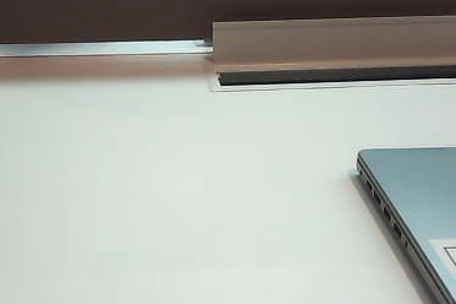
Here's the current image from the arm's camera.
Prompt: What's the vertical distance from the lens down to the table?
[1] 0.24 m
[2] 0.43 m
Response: 1

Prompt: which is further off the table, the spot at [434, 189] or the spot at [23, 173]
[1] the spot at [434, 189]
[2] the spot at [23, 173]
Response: 1

